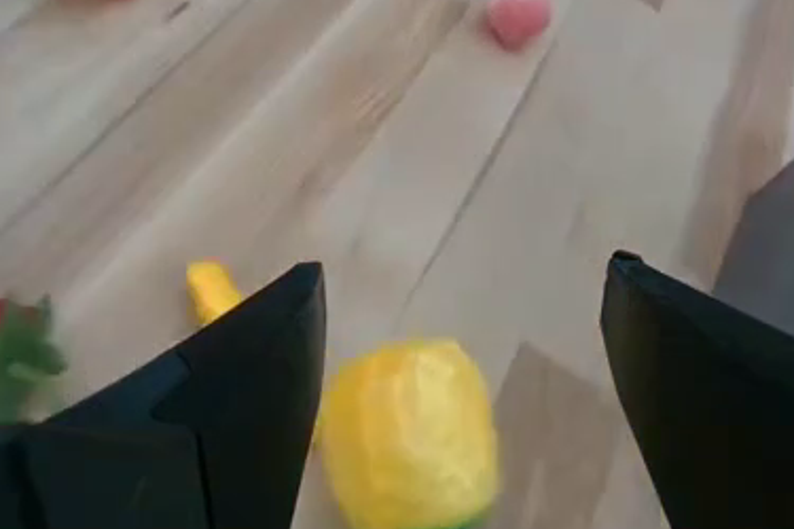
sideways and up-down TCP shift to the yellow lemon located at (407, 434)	Left: 0.008 meters / down: 0.067 meters
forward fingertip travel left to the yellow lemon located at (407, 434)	0.044 meters
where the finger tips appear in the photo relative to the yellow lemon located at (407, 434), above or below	Above
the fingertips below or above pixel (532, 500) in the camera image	Above
